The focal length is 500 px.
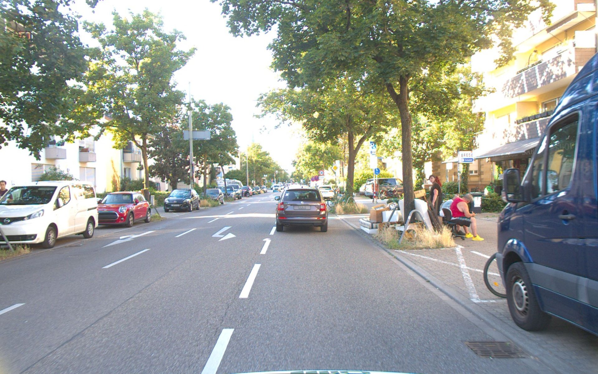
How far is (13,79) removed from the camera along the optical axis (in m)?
12.3

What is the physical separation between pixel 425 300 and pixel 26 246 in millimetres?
10754

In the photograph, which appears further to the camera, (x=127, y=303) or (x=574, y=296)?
(x=127, y=303)

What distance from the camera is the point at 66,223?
49.2ft

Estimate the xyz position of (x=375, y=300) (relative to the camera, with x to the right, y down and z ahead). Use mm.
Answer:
(976, 1502, 6819)

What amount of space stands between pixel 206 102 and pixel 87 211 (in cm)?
2672

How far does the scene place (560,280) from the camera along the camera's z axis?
4.61 m

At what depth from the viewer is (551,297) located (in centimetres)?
479

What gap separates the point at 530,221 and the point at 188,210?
2978 cm

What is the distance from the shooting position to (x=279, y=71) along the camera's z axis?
1530 centimetres

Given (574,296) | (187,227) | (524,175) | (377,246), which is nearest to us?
(574,296)

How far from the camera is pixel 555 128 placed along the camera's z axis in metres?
4.78

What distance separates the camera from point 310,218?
15654 millimetres

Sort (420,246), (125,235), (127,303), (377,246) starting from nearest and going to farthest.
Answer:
(127,303), (420,246), (377,246), (125,235)

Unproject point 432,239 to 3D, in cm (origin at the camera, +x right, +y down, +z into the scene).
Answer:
(312, 128, 1221)

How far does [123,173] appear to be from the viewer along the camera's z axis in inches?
2124

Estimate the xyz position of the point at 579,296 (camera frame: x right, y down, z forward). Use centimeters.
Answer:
(239, 93, 435)

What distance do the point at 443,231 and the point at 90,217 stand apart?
37.6ft

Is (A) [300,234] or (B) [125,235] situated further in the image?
(B) [125,235]

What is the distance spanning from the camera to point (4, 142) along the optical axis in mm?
15728

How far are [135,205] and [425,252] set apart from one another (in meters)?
14.5

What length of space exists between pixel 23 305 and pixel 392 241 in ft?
27.7

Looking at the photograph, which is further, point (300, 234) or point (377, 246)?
point (300, 234)
